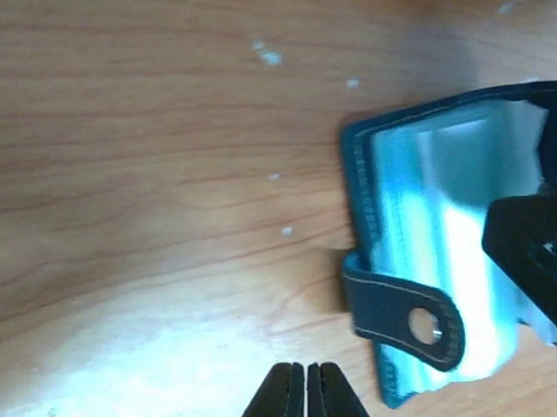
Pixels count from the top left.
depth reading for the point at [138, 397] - 125mm
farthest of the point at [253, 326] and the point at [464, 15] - the point at [464, 15]
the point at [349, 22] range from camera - 156mm
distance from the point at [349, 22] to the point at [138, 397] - 125mm
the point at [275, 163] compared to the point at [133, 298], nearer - the point at [133, 298]
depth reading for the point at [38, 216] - 109mm
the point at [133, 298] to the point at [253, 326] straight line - 37mm
